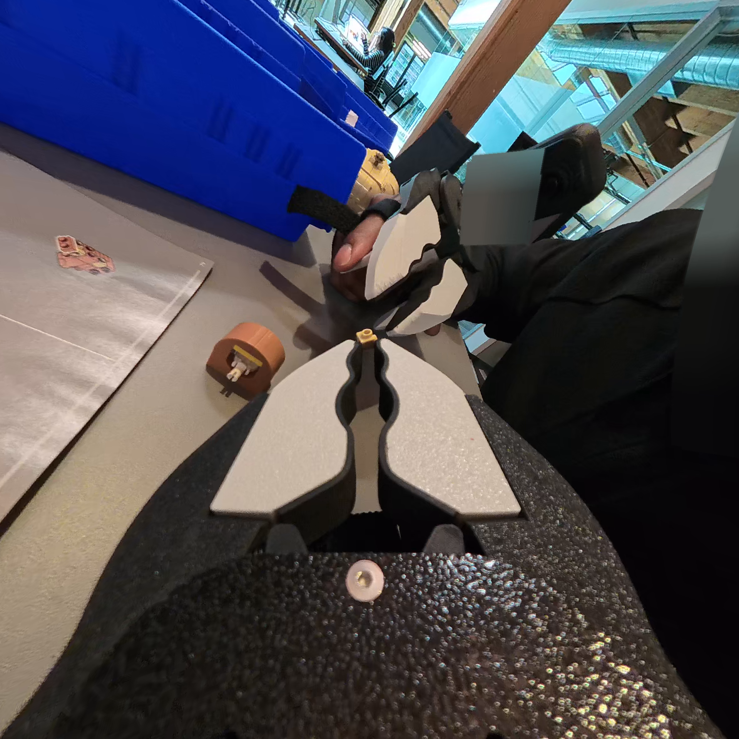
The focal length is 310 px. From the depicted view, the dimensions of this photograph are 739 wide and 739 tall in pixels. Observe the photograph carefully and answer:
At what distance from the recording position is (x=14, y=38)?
145 millimetres

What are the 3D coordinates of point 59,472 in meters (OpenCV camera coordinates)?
(-0.107, 0.036, 0.107)

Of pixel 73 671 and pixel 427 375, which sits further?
pixel 427 375

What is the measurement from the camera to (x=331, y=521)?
7.3cm

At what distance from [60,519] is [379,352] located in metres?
0.119

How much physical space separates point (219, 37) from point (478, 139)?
491.0 cm

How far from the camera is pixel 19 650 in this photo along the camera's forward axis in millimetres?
83

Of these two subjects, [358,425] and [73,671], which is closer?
[73,671]

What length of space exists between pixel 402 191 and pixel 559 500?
0.624 feet

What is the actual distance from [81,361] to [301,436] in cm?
11.2

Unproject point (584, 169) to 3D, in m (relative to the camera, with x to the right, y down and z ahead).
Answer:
(0.128, -0.119, 0.184)

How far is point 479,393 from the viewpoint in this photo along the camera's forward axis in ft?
1.151

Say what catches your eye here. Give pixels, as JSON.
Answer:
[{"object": "small tan one-stud brick", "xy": [366, 338]}]

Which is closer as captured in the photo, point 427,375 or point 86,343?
point 427,375

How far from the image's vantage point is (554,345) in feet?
1.035

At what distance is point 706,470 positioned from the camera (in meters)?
0.203

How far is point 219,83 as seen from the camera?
0.576 ft

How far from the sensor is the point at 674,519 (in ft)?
0.678
